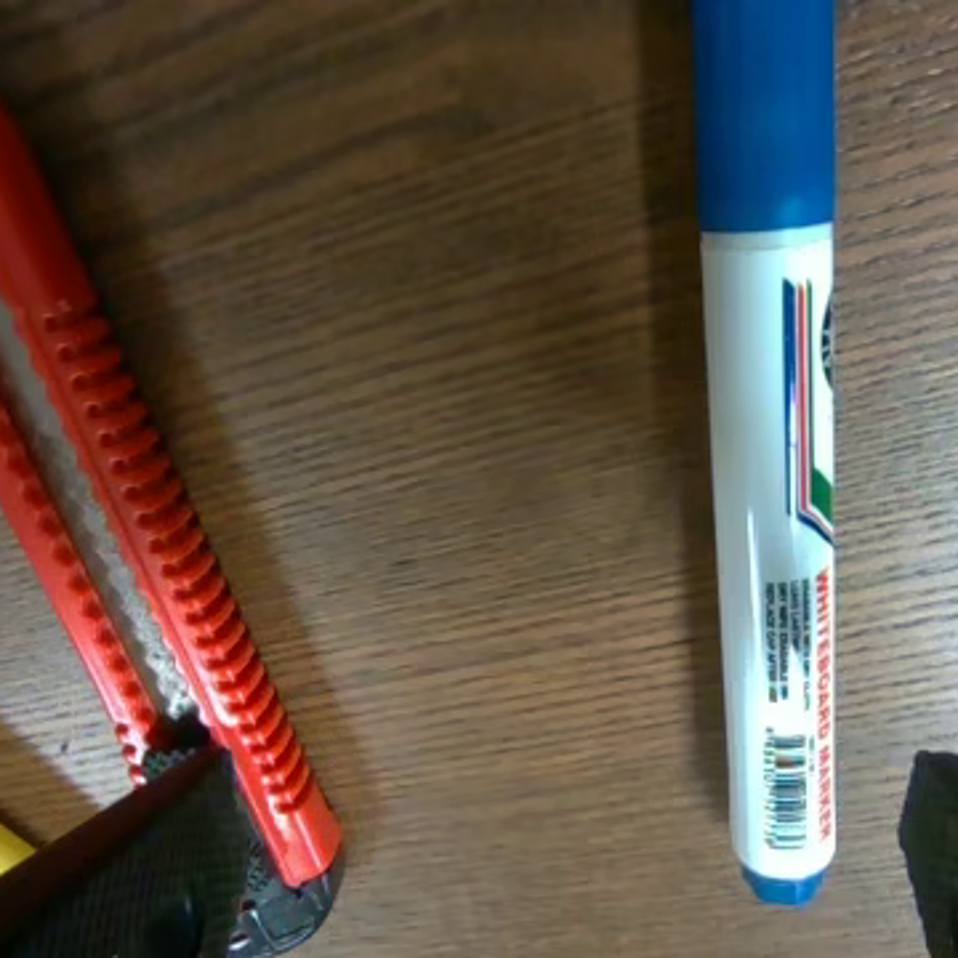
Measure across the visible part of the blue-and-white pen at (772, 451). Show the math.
Real size ≈ 1.4 cm
Opposite edges: (714, 453), (831, 449)
Size in the image = √((831 - 714)² + (453 - 449)²) = 117 px
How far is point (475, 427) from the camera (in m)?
0.121
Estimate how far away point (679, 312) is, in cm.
11.2
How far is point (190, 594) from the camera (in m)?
0.127
